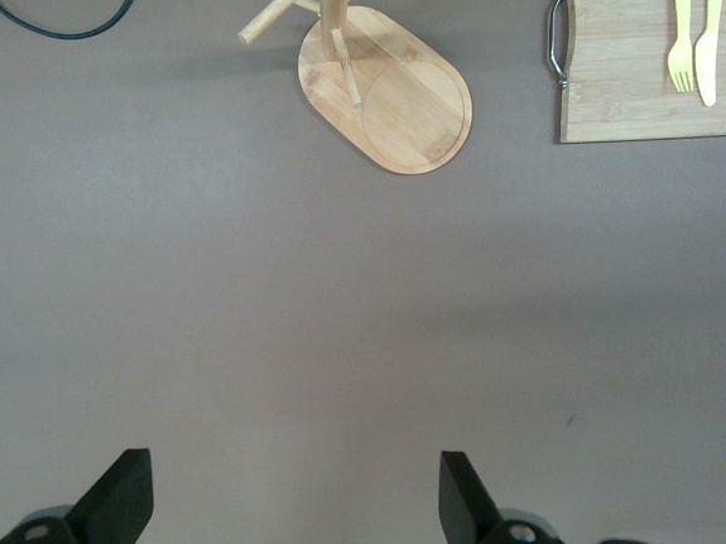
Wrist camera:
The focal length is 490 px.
**For a 300 millimetres opening, is the light wooden board at 410,125 narrow enough? (yes/no)**
yes

